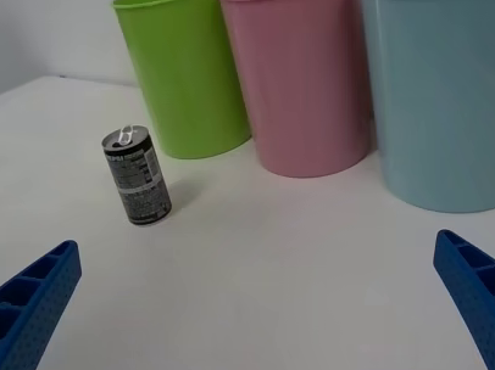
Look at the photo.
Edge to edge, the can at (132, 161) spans 49 mm.
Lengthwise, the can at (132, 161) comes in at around 111 mm.
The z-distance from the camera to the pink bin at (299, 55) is 504 mm.
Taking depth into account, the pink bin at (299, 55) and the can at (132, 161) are 208 mm apart.
